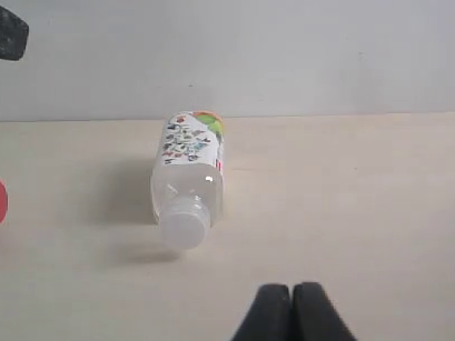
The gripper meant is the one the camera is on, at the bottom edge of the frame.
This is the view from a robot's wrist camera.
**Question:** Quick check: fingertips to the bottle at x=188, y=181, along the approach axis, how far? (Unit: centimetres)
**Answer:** The approach depth from the fingertips to the bottle at x=188, y=181 is about 31.7 cm.

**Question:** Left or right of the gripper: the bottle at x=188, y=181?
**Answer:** Horizontally, the bottle at x=188, y=181 is offset from the gripper to the left.

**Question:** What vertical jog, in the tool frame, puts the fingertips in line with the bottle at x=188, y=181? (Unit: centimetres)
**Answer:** The up/down move of the end effector in its own frame that lines it up with the bottle at x=188, y=181 is 9.1 cm down.

